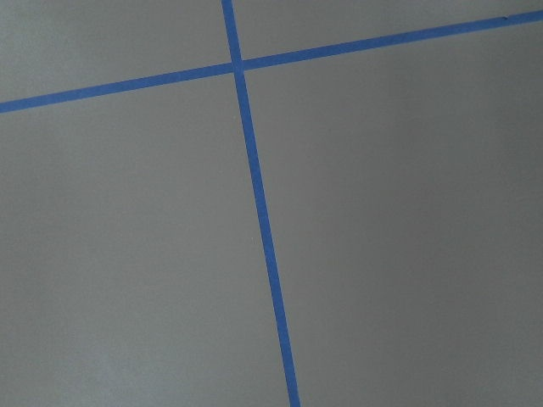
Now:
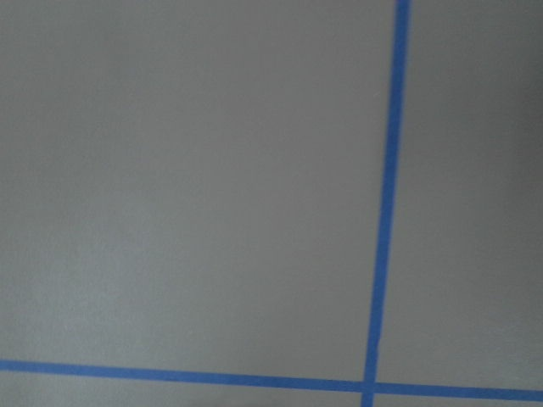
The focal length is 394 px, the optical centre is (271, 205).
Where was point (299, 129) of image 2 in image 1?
[203, 275]
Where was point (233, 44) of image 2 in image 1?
[145, 229]
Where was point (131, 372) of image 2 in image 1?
out of view
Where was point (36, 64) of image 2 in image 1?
[13, 272]
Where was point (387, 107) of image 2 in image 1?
[261, 247]
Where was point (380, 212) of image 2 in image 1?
[278, 322]
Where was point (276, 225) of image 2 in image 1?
[204, 349]
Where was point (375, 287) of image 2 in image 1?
[291, 380]
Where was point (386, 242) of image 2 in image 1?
[288, 343]
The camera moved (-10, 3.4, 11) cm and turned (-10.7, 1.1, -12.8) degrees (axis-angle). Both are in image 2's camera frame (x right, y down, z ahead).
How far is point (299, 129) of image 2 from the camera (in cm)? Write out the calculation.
Match in image 1: (203, 275)
Lens distortion: small
Without the rotation = (203, 275) rotated by (10.7, -1.1, 12.8) degrees = (191, 184)
Disparity in x = 191 − 299 = -108 px
Pixels from centre = 191 − 271 = -80 px
Depth = (focal length × move right − pixels from centre × move ahead) / disparity = (394 × (-10) − (-80) × 11) / (-108) = (-3940 − (-880)) / (-108) = -3060 / (-108) = 28.3 cm
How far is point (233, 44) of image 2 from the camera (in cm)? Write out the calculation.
Match in image 1: (145, 229)
Lens distortion: small
Without the rotation = (145, 229) rotated by (10.7, -1.1, 12.8) degrees = (141, 126)
Disparity in x = 141 − 233 = -92 px
Pixels from centre = 141 − 271 = -130 px
Depth = (focal length × move right − pixels from centre × move ahead) / disparity = (394 × (-10) − (-130) × 11) / (-92) = (-3940 − (-1430)) / (-92) = -2510 / (-92) = 27.3 cm
